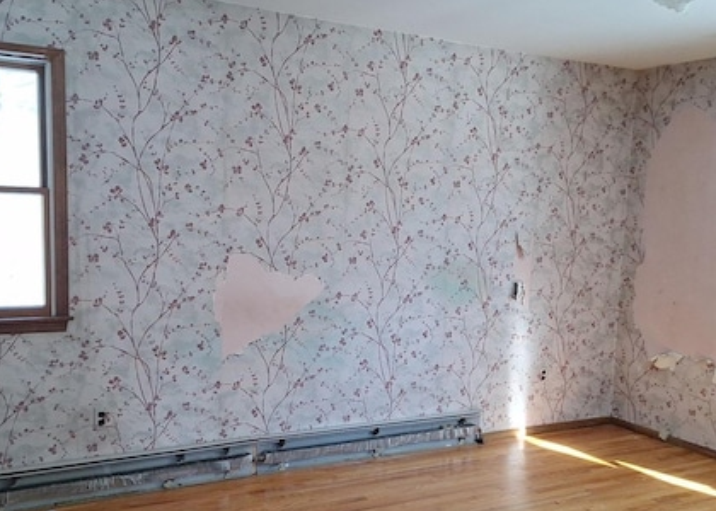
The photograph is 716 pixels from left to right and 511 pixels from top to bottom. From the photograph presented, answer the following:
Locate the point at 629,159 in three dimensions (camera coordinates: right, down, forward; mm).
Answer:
(1787, -631, 4681)

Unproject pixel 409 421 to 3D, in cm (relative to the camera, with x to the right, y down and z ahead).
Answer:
(30, 96, 400)

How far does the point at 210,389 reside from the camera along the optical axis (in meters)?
3.40

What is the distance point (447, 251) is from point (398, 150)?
2.17 ft

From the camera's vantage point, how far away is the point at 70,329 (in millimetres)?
3069

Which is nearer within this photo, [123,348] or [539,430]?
[123,348]

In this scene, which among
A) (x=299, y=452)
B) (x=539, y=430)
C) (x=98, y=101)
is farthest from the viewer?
(x=539, y=430)

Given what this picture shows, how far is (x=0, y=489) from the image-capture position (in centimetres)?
295

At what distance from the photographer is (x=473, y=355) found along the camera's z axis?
13.8 feet

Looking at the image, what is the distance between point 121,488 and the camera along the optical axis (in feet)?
10.5

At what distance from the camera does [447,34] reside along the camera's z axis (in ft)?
12.5

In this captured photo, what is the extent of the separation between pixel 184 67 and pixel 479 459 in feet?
8.53

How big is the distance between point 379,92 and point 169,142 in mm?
1175

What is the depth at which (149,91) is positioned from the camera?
3.17m

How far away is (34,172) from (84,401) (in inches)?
41.2

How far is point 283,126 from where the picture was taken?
11.5 feet

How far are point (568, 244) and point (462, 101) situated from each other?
1.20 meters

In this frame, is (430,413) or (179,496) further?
(430,413)

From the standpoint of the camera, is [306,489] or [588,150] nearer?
[306,489]

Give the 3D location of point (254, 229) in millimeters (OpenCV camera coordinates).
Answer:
(-515, -130, 3461)

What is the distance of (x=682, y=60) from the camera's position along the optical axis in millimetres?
4281

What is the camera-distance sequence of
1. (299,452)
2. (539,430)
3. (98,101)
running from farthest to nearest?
1. (539,430)
2. (299,452)
3. (98,101)

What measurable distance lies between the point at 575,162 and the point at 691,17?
4.13ft
